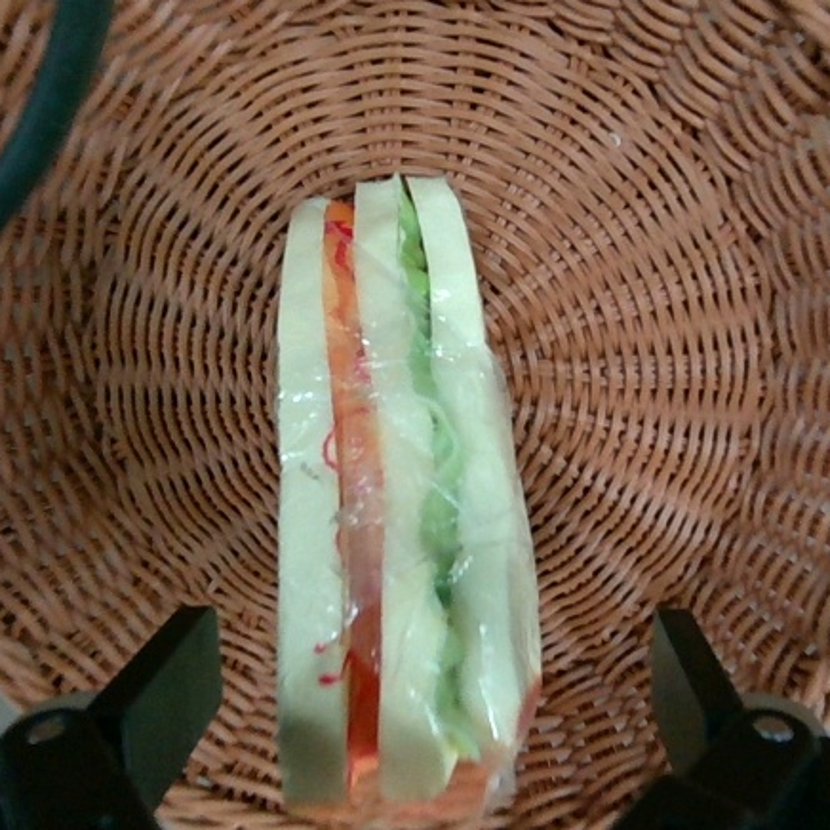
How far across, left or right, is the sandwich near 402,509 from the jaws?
Left by 0.7 centimetres
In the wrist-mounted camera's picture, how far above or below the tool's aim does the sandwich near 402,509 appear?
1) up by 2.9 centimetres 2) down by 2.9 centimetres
1
